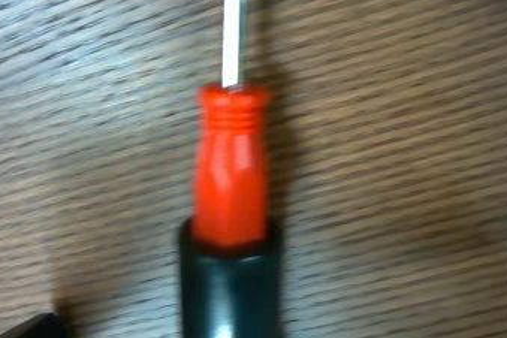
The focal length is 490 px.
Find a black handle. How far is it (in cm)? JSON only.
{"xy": [228, 278], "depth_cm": 7.6}
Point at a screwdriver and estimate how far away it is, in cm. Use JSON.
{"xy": [231, 238], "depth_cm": 7.6}
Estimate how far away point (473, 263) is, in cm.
9.3
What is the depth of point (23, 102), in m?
0.083
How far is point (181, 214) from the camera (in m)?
0.090
